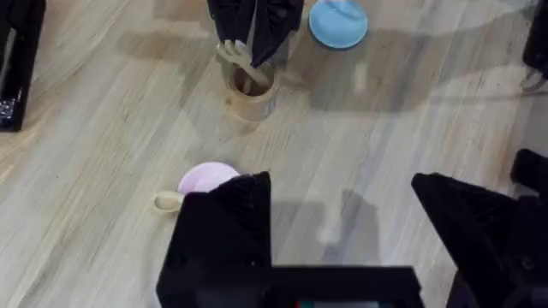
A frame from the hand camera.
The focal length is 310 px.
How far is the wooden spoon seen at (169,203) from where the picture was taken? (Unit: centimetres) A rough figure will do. 34 centimeters
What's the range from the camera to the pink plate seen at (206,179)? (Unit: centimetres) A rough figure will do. 36 centimeters
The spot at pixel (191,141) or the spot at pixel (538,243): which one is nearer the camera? The spot at pixel (538,243)
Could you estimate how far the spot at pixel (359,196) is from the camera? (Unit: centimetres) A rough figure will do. 38 centimeters
